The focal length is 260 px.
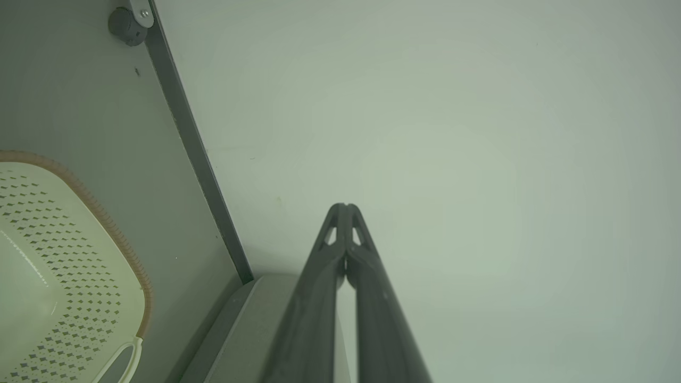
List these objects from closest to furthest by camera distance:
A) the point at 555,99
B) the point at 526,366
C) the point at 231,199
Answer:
the point at 555,99 < the point at 231,199 < the point at 526,366

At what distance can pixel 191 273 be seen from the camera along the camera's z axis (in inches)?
26.11

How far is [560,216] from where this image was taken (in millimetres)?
618

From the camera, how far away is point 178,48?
0.534 meters

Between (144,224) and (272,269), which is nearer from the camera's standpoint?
(144,224)

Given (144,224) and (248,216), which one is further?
(248,216)

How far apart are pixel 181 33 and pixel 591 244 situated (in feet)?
3.582

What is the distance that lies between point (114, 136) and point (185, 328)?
469 mm

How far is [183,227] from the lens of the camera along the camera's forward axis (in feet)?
2.121

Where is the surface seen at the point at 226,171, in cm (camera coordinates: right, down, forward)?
(-30.2, -8.5, 67.4)

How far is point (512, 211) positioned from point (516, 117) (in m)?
0.233

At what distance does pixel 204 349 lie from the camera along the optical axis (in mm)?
648

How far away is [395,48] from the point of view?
498mm

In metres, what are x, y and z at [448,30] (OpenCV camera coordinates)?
(0.200, -0.324, 0.471)

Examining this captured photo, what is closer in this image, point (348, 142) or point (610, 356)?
point (348, 142)

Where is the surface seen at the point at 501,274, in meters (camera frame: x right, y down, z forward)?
(0.460, 0.204, 0.732)

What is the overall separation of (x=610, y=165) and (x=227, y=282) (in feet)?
3.434

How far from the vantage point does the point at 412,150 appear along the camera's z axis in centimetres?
59.7

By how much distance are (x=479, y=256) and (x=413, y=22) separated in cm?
59.6

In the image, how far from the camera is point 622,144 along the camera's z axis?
0.518 metres

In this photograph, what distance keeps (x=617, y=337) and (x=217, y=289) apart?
4.209ft

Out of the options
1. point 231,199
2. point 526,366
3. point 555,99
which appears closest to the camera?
point 555,99

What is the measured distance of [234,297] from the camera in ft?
2.587
